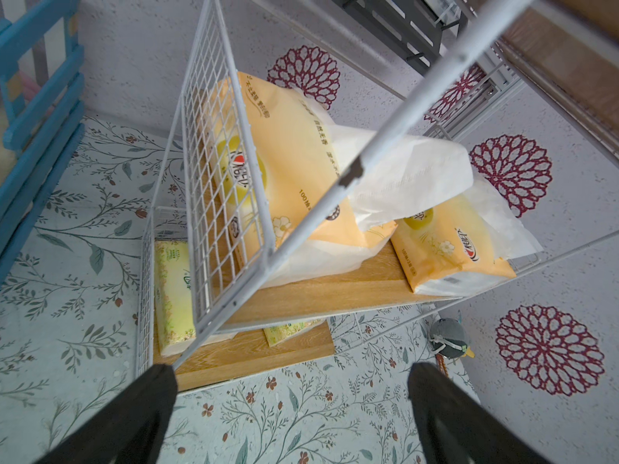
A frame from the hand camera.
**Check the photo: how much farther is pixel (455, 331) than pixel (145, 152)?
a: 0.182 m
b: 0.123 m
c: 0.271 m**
a

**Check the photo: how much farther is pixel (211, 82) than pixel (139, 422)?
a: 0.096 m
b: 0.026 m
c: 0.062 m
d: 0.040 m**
a

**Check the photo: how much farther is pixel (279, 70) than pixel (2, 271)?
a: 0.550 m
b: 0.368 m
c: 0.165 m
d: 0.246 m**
d

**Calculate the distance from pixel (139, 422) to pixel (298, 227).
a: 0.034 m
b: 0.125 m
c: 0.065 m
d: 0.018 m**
c

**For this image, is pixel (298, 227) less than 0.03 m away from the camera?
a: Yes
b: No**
b

